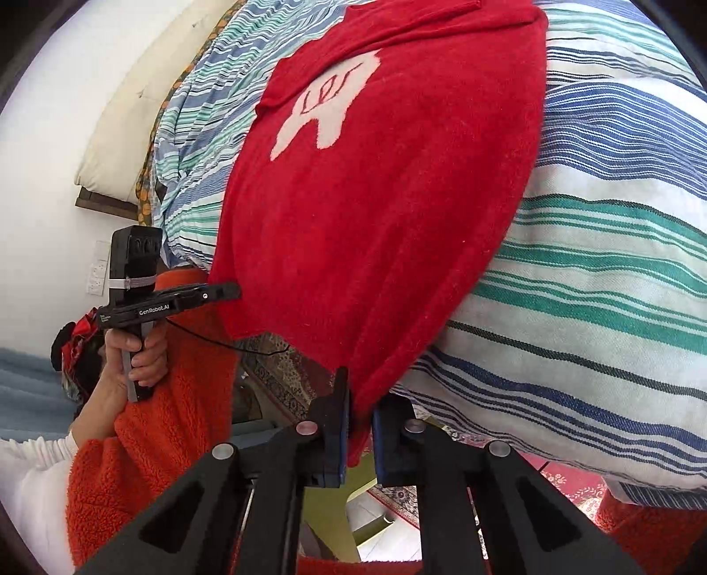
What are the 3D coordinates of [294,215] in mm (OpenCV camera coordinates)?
(-42, -61, 177)

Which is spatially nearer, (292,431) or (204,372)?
(292,431)

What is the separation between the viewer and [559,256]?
0.246 feet

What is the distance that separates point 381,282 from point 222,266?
0.229 meters

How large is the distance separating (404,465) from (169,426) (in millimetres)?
320

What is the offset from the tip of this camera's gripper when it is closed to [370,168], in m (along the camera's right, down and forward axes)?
(0.006, -0.111, 0.007)

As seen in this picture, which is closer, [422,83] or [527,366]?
[527,366]

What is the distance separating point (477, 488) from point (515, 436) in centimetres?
3.9

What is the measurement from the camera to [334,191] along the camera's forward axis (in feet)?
0.500

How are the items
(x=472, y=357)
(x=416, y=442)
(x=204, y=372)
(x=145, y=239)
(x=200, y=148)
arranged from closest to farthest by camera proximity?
(x=416, y=442)
(x=472, y=357)
(x=145, y=239)
(x=204, y=372)
(x=200, y=148)

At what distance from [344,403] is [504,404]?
62 mm

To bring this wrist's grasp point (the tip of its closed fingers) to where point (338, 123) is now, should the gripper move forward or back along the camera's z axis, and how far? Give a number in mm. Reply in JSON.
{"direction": "forward", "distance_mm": 34}

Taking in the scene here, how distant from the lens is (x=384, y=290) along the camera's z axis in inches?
4.42

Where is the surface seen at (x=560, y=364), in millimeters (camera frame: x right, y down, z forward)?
(68, 20, 71)

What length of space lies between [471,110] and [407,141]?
3.8 cm

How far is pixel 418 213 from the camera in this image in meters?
0.105

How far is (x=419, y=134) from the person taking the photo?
4.58 inches

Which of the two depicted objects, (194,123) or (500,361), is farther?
(194,123)

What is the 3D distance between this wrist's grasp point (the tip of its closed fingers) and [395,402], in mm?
32

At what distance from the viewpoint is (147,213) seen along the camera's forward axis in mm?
775

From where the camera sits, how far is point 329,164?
16.0cm

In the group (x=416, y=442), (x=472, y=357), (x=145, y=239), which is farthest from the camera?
(x=145, y=239)

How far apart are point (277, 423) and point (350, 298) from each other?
1014 millimetres

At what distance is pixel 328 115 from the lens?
0.578 feet

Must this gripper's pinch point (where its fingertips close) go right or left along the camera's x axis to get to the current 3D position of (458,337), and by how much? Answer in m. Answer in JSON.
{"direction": "right", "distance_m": 0.039}

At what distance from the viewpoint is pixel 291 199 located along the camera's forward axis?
18.3cm

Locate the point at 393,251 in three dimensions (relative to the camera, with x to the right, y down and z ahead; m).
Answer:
(0.016, -0.023, 0.116)
